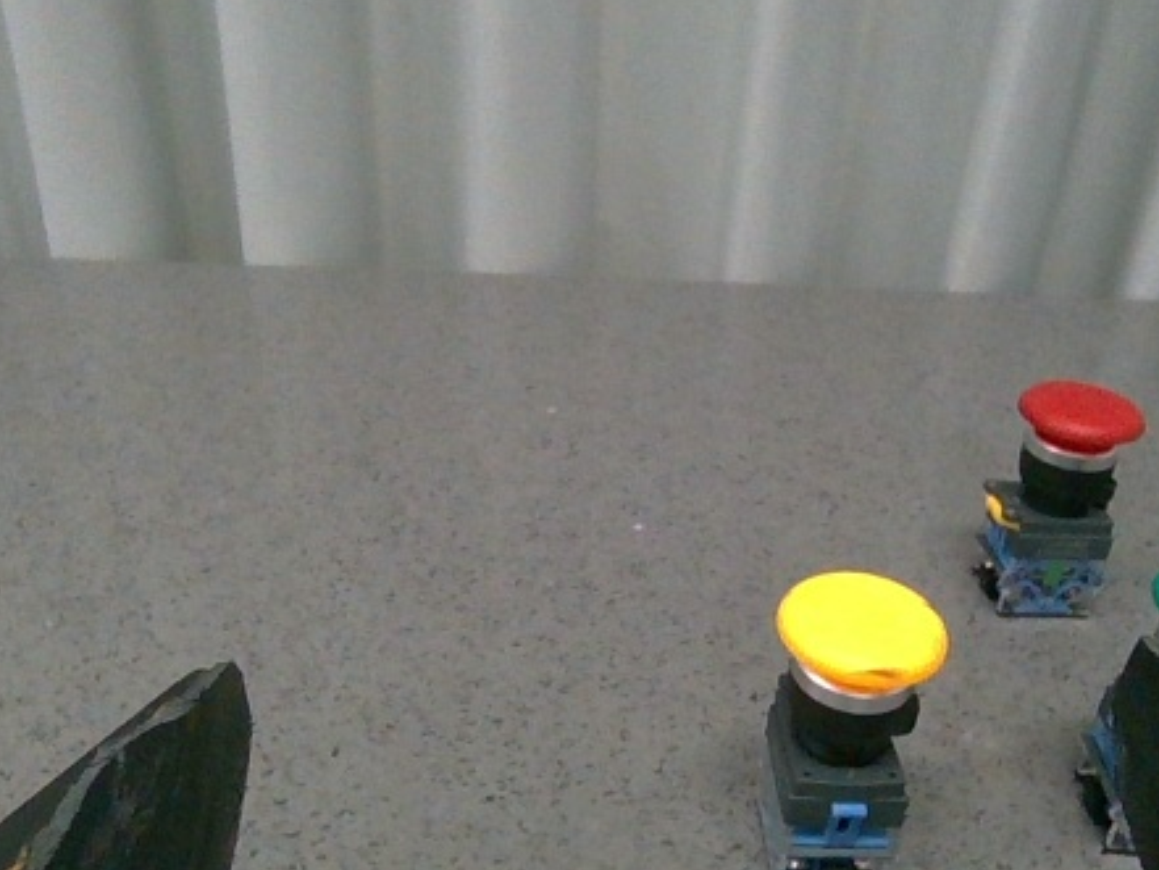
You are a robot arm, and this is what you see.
How broad is the yellow button @ (863, 634)? A rough figure will do. Use a full sentence. The yellow button @ (863, 634) is approximately 0.04 m in width.
